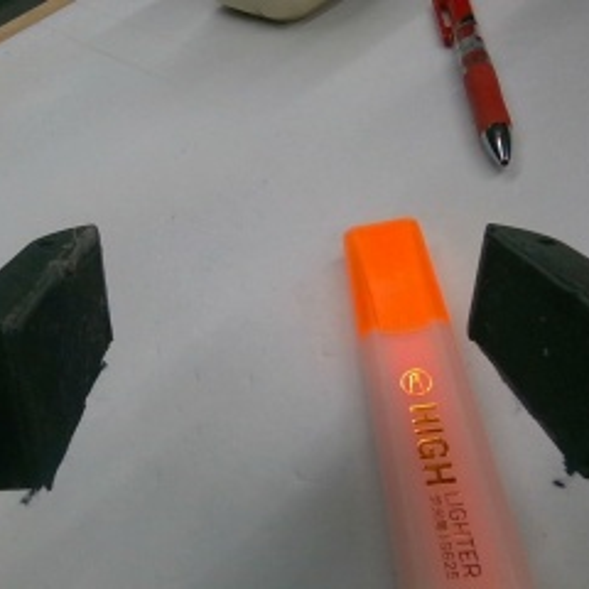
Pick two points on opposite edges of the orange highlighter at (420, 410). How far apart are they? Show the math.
True size ≈ 2.3 cm
Edge pixels: (371, 418), (473, 402)
Size in the image = √((473 − 371)² + (418 − 402)²) = 103 px
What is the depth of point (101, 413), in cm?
15.6
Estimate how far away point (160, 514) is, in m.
0.133
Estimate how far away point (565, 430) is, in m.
0.082
